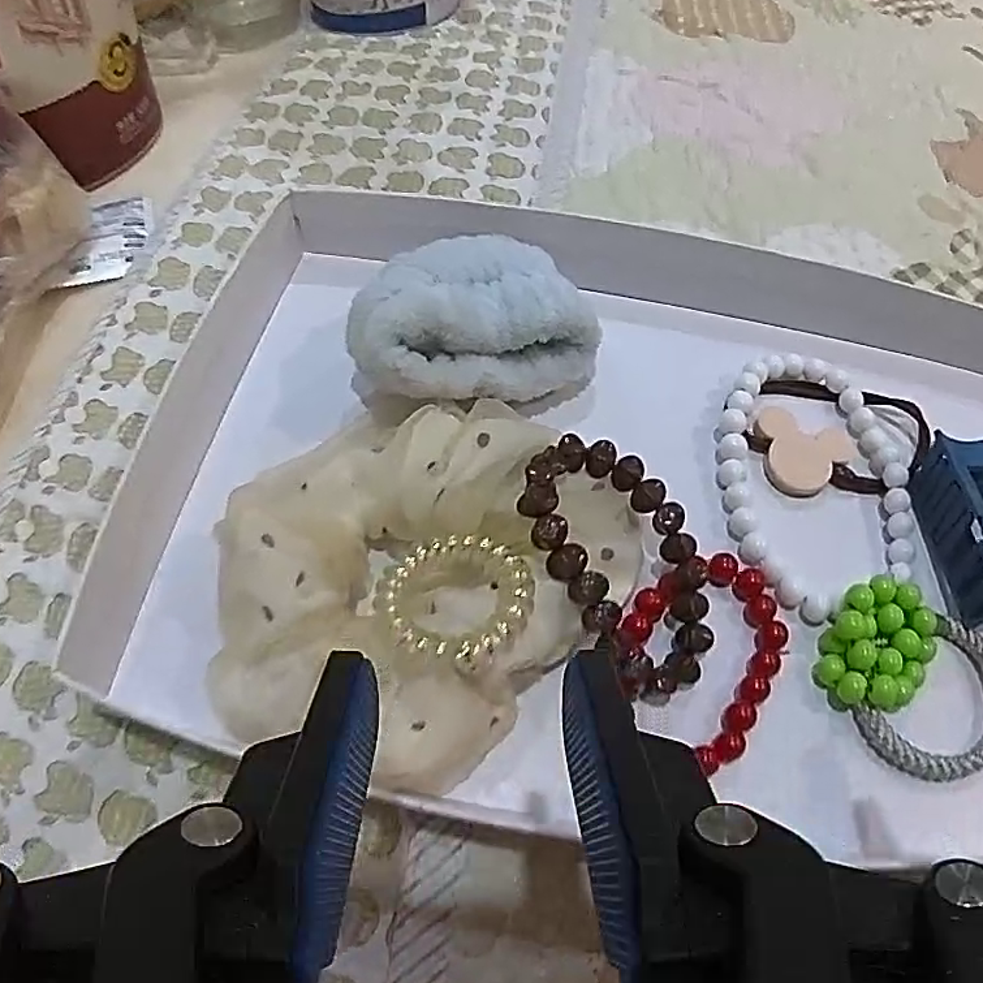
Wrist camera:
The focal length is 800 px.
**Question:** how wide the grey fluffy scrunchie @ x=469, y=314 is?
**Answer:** ~83 millimeters.

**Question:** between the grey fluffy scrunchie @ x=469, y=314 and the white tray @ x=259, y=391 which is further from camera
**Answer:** The white tray.

